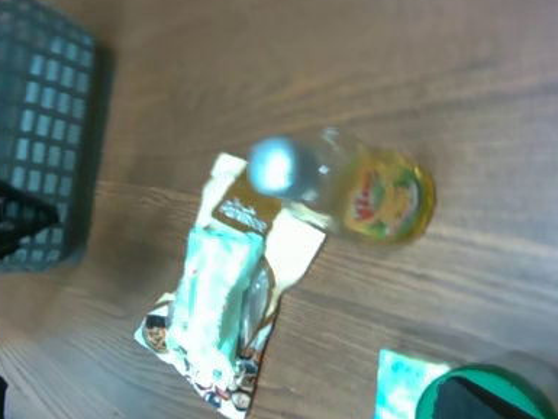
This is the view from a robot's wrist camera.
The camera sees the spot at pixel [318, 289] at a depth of 0.41 m.
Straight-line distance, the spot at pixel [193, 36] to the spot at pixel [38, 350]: 0.54 m.
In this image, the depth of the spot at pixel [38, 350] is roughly 0.72 m.
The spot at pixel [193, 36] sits 0.57 m from the camera.
